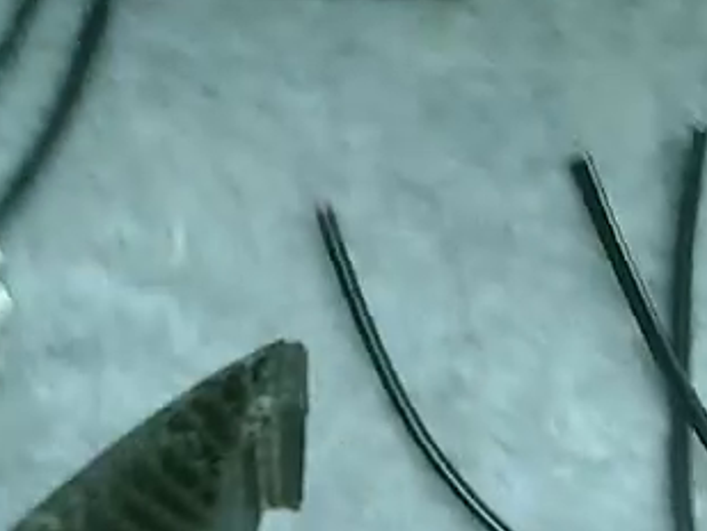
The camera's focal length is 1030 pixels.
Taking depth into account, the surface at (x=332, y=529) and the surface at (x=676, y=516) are 8.1 centimeters apart.
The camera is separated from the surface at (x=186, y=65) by 23.8 centimeters.
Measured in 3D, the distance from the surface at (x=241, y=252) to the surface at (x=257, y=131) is 2.9 centimeters.
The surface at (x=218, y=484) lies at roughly 10.4 centimeters from the camera.
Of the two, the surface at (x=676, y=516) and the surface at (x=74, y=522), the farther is the surface at (x=676, y=516).
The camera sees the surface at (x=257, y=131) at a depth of 23.9 centimeters.
